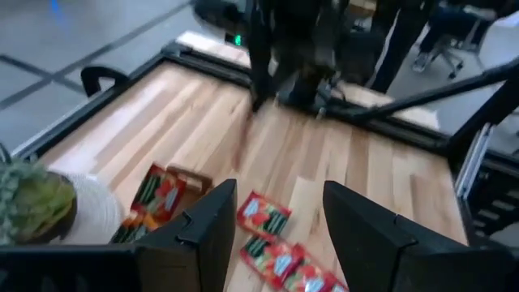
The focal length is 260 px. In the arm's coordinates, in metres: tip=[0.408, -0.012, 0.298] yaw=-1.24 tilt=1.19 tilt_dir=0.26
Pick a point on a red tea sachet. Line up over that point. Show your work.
Red tea sachet: pixel (272, 258)
Where the gripper would land: below the image
Offset right in the image ≈ 0.059 m
Offset up in the image ≈ 0.106 m
Image right, in the arm's axes = (cos(yaw), sin(yaw)) = (cos(-1.24), sin(-1.24)) = (0.325, -0.946)
Image up, in the arm's axes = (-sin(yaw), cos(yaw)) = (0.946, 0.325)
Move = offset right × image right + offset up × image up = 0.059 × (0.325, -0.946) + 0.106 × (0.946, 0.325) = (0.119, -0.021) m
New position = tip + move = (0.408, -0.012) + (0.119, -0.021) = (0.527, -0.033) m
Distance to move = √(0.119² + (-0.021)²) = 0.121 m
Lined up before the move (within 0.02 m)? 0.121 ≥ 0.02, so no
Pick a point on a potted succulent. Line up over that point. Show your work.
Potted succulent: pixel (38, 201)
Where the gripper would land: below the image
Offset right in the image ≈ -0.229 m
Offset up in the image ≈ 0.108 m
Image right, in the arm's axes = (cos(yaw), sin(yaw)) = (cos(-1.24), sin(-1.24)) = (0.325, -0.946)
Image up, in the arm's axes = (-sin(yaw), cos(yaw)) = (0.946, 0.325)
Move = offset right × image right + offset up × image up = -0.229 × (0.325, -0.946) + 0.108 × (0.946, 0.325) = (0.028, 0.252) m
New position = tip + move = (0.408, -0.012) + (0.028, 0.252) = (0.436, 0.240) m
Distance to move = √(0.028² + 0.252²) = 0.254 m
Lined up before the move (within 0.02 m)? 0.254 ≥ 0.02, so no
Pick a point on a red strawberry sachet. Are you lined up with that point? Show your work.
Red strawberry sachet: pixel (263, 216)
Where the gripper would land: below the image
Offset right in the image ≈ 0.044 m
Offset up in the image ≈ 0.171 m
Image right, in the arm's axes = (cos(yaw), sin(yaw)) = (cos(-1.24), sin(-1.24)) = (0.325, -0.946)
Image up, in the arm's axes = (-sin(yaw), cos(yaw)) = (0.946, 0.325)
Move = offset right × image right + offset up × image up = 0.044 × (0.325, -0.946) + 0.171 × (0.946, 0.325) = (0.176, 0.014) m
New position = tip + move = (0.408, -0.012) + (0.176, 0.014) = (0.584, 0.002) m
Distance to move = √(0.176² + 0.014²) = 0.177 m
Lined up (within 0.02 m)? 0.177 ≥ 0.02, so no
